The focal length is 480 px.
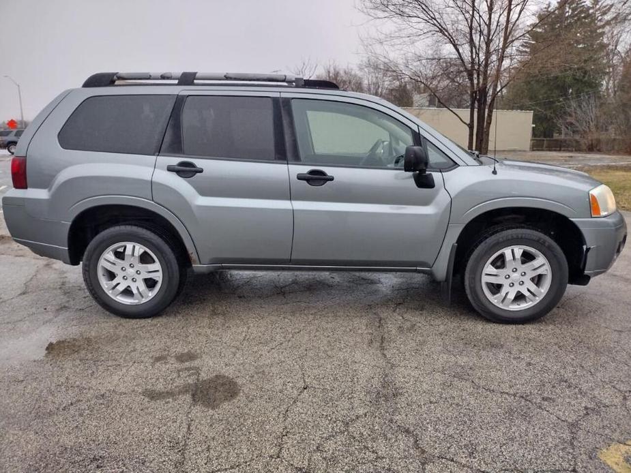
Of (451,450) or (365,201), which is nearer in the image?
(451,450)

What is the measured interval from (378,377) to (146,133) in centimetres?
262

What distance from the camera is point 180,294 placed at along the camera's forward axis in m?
4.61

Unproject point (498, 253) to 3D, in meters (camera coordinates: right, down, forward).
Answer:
(1.45, 0.13, 3.80)

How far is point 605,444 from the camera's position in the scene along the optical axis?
2387 millimetres

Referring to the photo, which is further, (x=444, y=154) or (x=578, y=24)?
(x=578, y=24)

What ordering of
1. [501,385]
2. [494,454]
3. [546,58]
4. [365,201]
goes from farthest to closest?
[546,58]
[365,201]
[501,385]
[494,454]

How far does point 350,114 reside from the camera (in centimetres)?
398

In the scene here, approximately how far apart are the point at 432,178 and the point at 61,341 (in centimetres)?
310

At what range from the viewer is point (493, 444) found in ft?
7.82

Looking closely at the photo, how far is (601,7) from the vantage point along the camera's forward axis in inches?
549

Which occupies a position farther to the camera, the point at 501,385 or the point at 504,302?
the point at 504,302

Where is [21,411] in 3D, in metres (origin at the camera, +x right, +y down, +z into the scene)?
(-1.64, 0.98, 2.68)

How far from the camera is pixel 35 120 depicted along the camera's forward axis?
156 inches

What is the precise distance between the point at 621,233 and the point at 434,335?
5.74 feet

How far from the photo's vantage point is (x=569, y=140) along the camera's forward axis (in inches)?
1442

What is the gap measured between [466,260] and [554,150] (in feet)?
130

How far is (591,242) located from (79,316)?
4244mm

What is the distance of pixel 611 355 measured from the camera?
3354mm

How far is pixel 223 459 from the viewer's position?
2.29 m

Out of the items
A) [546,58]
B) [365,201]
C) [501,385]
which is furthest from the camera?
[546,58]

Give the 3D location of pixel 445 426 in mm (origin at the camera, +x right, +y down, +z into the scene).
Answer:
(685, 1007, 2533)

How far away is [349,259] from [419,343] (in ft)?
2.82
